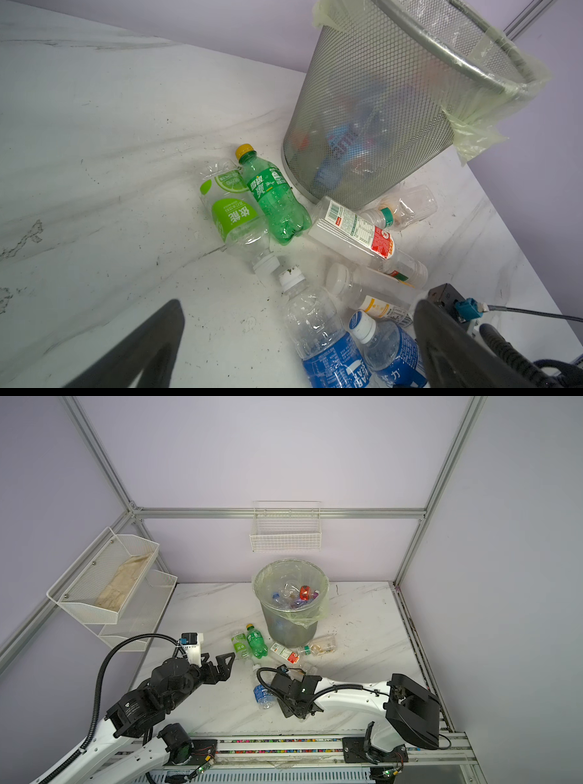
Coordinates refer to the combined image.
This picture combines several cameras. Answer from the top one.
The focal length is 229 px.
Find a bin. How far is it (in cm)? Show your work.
Pixel: (369, 124)
Edge pixels: (306, 77), (498, 121)
Size in pixels = √((498 - 306)² + (121 - 77)²) = 197 px
Actual size ≈ 22.5 cm
Depth = focal length × actual size / size in pixels = 229 × 22.5 / 197 = 26.2 cm
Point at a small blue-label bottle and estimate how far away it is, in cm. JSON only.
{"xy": [389, 349], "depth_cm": 28.2}
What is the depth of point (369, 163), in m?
0.316
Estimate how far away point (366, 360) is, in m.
0.294
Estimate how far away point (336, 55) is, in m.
0.257
